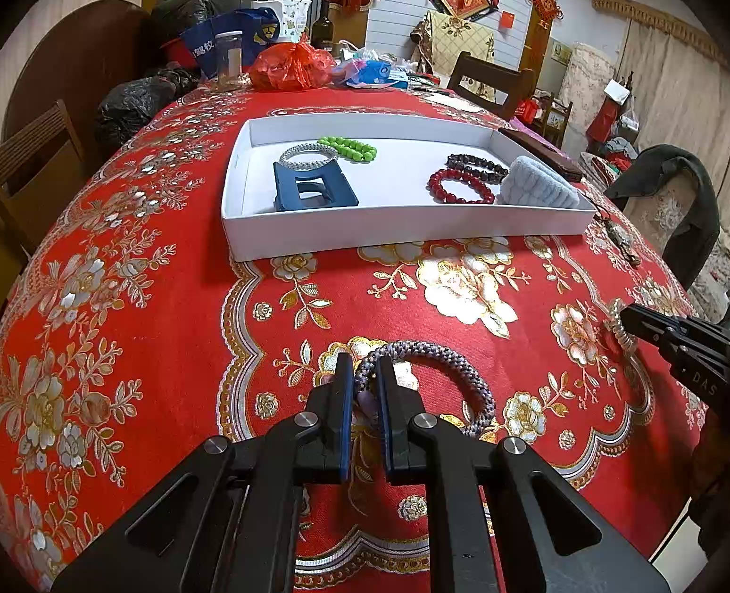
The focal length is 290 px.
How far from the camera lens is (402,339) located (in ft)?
0.477

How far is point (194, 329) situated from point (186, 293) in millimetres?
28

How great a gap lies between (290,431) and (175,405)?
7.6 cm

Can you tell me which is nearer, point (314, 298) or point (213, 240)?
point (314, 298)

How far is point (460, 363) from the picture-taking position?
13.2cm

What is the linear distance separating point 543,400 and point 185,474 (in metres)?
0.159

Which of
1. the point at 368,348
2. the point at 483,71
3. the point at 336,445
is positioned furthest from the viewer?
the point at 483,71

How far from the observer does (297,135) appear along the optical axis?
0.961 ft

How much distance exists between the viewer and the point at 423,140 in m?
0.339

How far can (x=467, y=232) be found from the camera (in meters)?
0.200

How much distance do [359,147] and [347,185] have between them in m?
0.134

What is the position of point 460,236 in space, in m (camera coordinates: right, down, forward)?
(0.070, -0.044, 0.202)

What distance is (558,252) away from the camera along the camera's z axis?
0.216m

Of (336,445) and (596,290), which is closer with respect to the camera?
(336,445)

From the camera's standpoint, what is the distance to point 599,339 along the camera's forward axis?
15.8 centimetres

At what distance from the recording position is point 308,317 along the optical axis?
14.8 centimetres

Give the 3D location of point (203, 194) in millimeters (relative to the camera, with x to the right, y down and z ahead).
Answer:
(-142, -90, 217)

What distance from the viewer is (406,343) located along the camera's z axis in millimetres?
136

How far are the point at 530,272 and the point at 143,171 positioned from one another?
0.418 meters

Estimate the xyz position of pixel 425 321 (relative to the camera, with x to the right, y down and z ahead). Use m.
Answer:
(0.033, 0.014, 0.154)

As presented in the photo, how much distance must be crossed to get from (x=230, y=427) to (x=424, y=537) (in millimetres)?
93

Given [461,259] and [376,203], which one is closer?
[461,259]

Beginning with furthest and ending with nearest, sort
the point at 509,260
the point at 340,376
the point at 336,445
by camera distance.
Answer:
the point at 509,260 > the point at 340,376 > the point at 336,445
